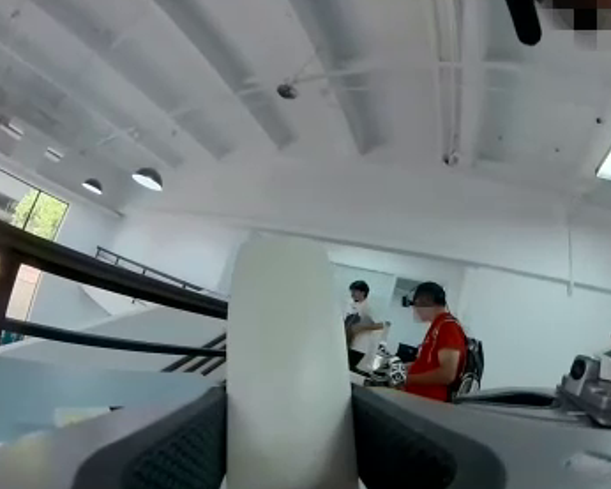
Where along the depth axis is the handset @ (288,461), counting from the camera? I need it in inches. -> 3 in
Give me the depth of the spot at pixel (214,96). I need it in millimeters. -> 3605 mm
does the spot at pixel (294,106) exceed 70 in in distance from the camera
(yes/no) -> Yes
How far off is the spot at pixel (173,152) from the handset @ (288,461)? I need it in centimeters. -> 606 cm
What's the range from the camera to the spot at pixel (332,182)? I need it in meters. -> 3.83 m
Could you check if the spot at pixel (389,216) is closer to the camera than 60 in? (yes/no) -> No
